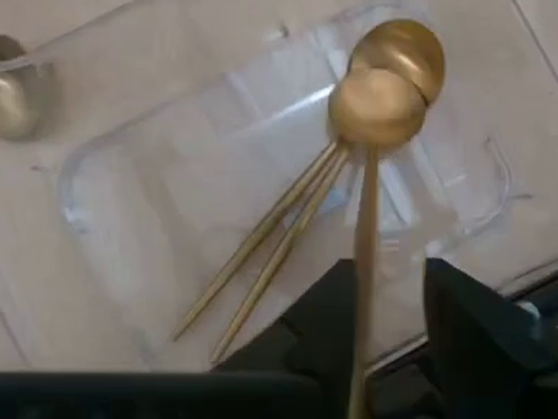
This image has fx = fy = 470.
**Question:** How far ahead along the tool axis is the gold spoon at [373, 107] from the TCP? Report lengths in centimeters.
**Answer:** 14.3

